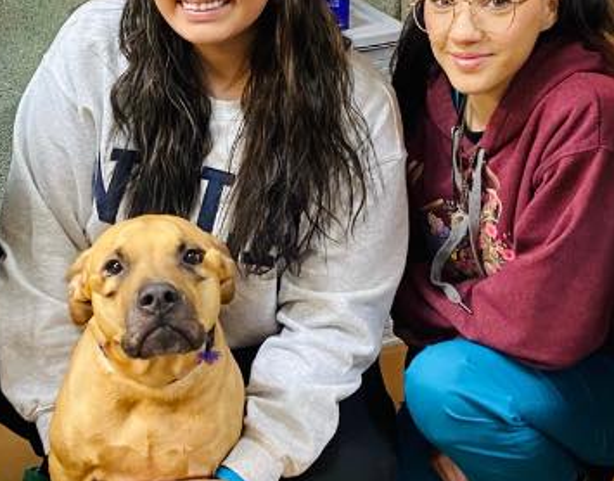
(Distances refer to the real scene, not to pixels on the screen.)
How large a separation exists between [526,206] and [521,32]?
212mm

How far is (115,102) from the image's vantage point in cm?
176

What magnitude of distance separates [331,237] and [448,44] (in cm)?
28

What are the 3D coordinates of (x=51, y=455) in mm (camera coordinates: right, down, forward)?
(-314, 265, 1732)

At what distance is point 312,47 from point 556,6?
0.31 meters

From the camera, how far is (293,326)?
181 centimetres

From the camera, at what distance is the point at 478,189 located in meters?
1.80

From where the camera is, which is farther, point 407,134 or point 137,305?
point 407,134

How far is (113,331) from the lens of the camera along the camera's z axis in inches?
62.0

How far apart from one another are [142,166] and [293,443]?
39 cm

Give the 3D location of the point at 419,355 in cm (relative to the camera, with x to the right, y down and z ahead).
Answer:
(15, 15, 183)

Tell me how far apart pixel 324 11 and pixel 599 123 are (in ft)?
1.20

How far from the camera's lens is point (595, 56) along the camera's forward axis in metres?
1.74

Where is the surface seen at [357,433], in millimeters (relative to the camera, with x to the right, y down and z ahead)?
(65, 250, 1818)

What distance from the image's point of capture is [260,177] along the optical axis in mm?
1745

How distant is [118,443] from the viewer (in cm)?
166

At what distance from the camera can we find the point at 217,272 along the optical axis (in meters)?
1.62

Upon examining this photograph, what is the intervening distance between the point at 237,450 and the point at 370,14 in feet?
3.25

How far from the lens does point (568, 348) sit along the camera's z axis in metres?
1.73
